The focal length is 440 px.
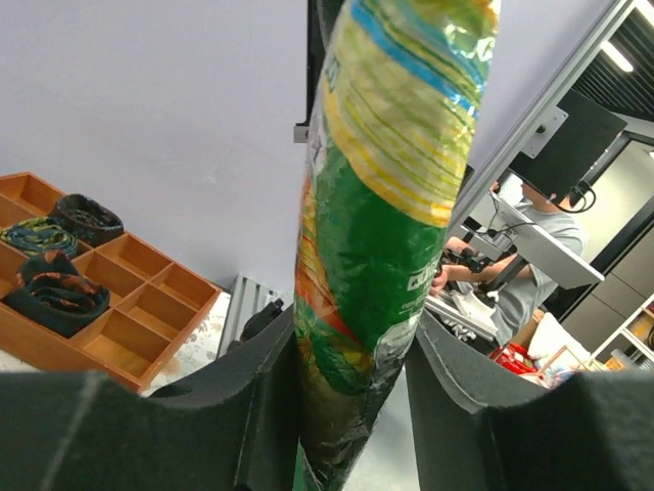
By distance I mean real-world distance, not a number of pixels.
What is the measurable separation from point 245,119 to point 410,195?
0.749 metres

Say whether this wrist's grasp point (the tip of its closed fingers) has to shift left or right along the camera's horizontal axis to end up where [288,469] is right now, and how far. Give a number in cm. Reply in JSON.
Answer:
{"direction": "left", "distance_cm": 1.9}

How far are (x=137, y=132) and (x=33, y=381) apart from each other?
82.3 centimetres

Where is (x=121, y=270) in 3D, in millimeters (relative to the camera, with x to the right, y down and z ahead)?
(-290, 36, 645)

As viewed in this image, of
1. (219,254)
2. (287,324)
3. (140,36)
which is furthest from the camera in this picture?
(219,254)

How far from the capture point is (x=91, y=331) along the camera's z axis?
0.542 meters

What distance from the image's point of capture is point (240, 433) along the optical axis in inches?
2.43

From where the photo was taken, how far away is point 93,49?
2.357ft

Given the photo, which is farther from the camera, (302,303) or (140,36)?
(140,36)

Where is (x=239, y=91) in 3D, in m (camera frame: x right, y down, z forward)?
(-0.146, -0.260, 0.757)

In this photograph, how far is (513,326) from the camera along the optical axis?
146.8 cm

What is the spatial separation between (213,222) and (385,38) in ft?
2.688

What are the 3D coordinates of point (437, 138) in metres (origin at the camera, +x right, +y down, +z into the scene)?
(0.018, -0.017, 0.071)

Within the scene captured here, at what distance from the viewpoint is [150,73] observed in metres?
0.738

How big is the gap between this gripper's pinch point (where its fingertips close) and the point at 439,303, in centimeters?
134.6

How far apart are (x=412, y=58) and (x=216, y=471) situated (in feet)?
0.210

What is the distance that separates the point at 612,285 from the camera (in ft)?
12.132

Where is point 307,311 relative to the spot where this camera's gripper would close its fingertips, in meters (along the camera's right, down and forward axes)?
(-0.015, -0.006, -0.054)

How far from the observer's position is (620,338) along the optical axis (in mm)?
3590

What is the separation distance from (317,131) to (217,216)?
79.7 centimetres

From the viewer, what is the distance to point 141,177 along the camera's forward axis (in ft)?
2.652

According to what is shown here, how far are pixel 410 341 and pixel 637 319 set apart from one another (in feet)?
14.388

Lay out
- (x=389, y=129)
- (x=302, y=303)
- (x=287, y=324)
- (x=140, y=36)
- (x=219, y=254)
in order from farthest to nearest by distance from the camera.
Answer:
(x=219, y=254) → (x=140, y=36) → (x=287, y=324) → (x=302, y=303) → (x=389, y=129)

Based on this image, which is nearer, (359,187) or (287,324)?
(359,187)

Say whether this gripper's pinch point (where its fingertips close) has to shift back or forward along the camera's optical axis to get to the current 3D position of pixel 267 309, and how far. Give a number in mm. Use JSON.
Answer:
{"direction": "forward", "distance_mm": 418}

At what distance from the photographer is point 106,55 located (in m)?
0.723

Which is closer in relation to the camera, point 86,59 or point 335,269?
point 335,269
